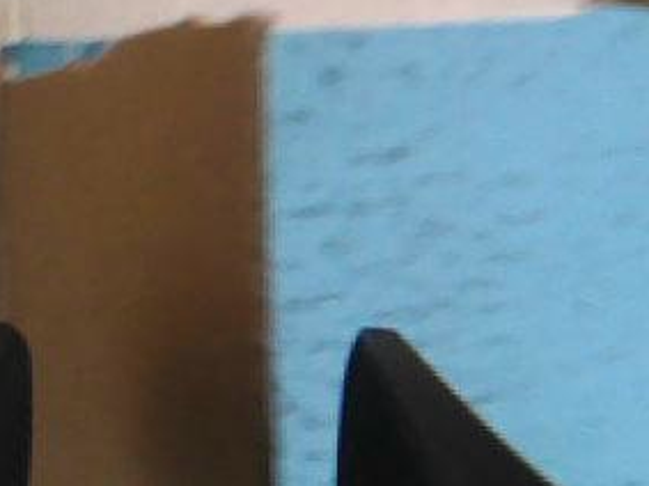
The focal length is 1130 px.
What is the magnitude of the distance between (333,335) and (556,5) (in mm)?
69

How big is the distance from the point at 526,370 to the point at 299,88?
0.239ft

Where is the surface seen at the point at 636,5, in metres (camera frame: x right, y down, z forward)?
(0.054, -0.042, 0.205)

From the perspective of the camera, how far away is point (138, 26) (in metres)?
0.169

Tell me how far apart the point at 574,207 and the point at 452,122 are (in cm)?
3.1

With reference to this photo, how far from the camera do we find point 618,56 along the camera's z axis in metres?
0.208

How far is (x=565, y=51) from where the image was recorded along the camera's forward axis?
20.3cm

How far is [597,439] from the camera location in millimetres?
234

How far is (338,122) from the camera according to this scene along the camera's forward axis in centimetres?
19.0

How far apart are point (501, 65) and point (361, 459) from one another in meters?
0.103

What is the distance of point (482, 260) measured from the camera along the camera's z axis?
0.210 meters

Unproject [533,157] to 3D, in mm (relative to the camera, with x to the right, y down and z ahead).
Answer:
(37, -16, 208)

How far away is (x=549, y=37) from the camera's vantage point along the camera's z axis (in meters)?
0.201

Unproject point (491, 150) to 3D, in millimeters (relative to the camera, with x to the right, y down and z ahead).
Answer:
(29, -16, 204)

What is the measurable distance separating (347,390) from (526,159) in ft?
0.327

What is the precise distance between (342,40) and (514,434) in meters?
0.085

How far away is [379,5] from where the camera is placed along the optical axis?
0.185 m

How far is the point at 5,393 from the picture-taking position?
104 millimetres
